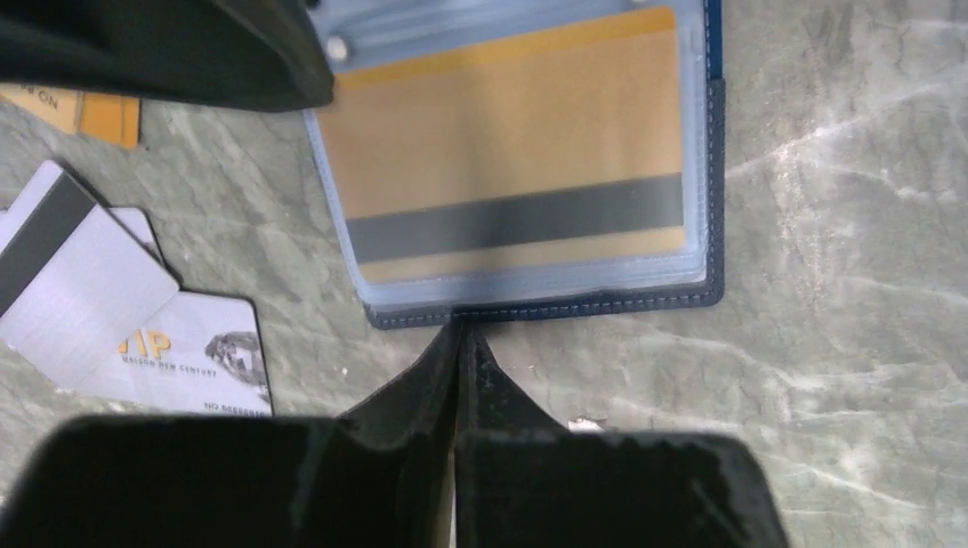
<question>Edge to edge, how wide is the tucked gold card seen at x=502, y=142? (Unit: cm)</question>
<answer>5.5</answer>
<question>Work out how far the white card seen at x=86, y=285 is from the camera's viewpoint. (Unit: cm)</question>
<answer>17.1</answer>
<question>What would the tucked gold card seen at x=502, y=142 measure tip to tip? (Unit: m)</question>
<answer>0.085</answer>
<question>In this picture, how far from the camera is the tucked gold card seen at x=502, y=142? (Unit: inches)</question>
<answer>4.6</answer>
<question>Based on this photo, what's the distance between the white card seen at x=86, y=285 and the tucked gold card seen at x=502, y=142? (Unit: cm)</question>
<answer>15.7</answer>
